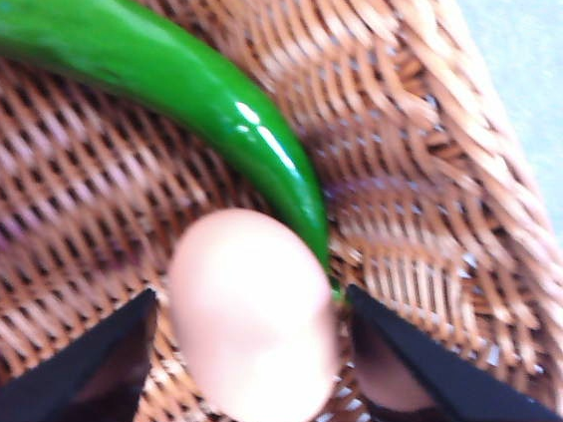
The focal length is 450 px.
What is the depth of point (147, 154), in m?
0.136
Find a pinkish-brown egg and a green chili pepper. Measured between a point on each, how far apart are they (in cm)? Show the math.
Pinkish-brown egg: pixel (252, 315), depth: about 11.0 cm
Green chili pepper: pixel (153, 65), depth: about 10.6 cm
Gap across the image: about 6.4 cm
Depth gap = 11.0 - 10.6 = 0.4 cm
Straight-line distance = sqrt(gap across the image^2 + depth gap^2) = sqrt(6.4^2 + 0.4^2) = 6.4 cm
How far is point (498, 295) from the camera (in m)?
0.118
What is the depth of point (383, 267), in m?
0.144
